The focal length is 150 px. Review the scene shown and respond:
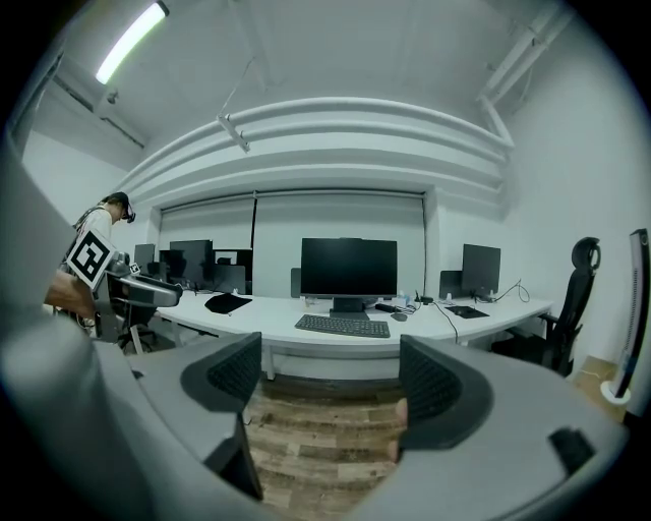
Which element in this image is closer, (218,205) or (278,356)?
(278,356)

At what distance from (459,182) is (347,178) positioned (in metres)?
1.181

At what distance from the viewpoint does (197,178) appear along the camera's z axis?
4.510 feet

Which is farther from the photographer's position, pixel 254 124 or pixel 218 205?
pixel 218 205

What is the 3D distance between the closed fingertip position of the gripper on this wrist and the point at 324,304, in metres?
1.004

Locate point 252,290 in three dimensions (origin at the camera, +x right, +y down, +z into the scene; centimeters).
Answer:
(-79.6, 32.1, 149.6)

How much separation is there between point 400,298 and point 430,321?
0.290m

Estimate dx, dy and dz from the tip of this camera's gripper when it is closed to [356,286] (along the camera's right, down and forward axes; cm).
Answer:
(15.8, 9.4, 72.6)

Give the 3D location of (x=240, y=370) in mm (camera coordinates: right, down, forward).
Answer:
(-43, 53, 59)

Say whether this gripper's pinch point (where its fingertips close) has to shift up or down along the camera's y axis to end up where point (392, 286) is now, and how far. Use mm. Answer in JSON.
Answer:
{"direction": "down", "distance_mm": 98}

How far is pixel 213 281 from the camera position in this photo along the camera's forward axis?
114.9cm

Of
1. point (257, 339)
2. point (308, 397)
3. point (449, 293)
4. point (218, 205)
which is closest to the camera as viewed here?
point (257, 339)

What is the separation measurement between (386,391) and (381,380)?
0.479 ft

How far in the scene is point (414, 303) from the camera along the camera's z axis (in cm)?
100.1

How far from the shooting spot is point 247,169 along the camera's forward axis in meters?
1.362

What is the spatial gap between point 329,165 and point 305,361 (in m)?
1.882

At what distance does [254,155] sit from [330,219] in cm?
96.5

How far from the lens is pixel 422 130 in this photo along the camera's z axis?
2.816ft

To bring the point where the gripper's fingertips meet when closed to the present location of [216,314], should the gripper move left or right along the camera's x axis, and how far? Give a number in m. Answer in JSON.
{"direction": "left", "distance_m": 0.637}

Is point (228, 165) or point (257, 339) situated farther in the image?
point (228, 165)

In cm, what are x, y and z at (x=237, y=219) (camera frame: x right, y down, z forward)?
(-102.0, -45.2, 154.3)

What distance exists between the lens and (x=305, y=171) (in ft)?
4.227

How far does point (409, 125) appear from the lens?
43.69 inches

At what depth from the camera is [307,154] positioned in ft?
4.043

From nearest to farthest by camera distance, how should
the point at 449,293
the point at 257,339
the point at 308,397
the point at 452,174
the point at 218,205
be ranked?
the point at 257,339 → the point at 308,397 → the point at 449,293 → the point at 452,174 → the point at 218,205

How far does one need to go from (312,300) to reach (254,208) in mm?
1176

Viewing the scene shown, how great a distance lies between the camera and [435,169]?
48.07 inches
